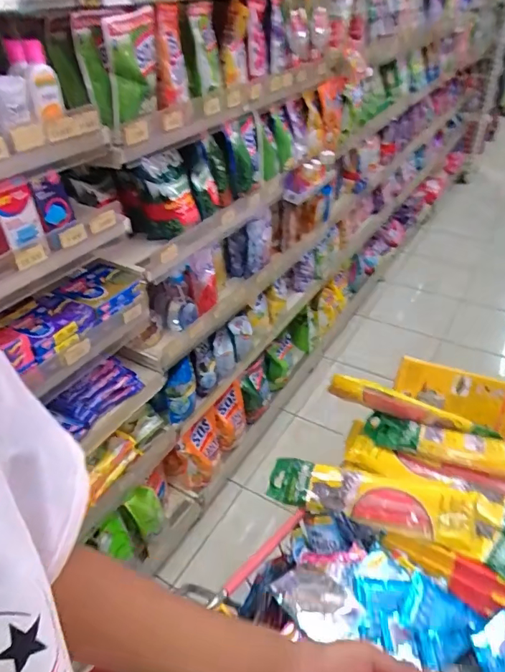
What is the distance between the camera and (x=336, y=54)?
4.494ft

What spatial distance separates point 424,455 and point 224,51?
3.202ft

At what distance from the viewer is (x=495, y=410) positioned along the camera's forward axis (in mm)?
771

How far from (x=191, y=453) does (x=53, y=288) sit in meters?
0.671

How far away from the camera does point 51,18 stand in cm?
74.4

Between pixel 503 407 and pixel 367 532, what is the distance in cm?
31.7

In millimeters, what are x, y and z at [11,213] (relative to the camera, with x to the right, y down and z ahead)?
(-371, -188, 706)

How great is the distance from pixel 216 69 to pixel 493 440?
95.1cm

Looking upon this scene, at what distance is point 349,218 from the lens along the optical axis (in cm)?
187.5

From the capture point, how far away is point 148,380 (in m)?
1.122

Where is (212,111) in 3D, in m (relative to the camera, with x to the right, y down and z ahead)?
(-0.093, -0.527, 1.075)

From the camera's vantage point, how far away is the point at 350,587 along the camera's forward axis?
0.574 meters

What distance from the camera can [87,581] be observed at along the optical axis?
384 millimetres

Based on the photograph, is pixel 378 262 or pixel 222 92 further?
pixel 378 262

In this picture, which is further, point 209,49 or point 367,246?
point 367,246

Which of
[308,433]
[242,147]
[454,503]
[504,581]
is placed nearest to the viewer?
[504,581]

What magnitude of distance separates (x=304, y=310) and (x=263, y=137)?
29.77 inches

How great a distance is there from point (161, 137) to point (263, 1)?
58.9 cm

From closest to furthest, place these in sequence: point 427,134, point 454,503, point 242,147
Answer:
point 454,503
point 242,147
point 427,134

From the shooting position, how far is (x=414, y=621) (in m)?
0.540

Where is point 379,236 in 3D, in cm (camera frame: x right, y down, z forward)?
(68.5, -54.2, 248.3)

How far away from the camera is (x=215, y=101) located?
1046mm

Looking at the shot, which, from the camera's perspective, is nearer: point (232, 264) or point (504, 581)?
point (504, 581)
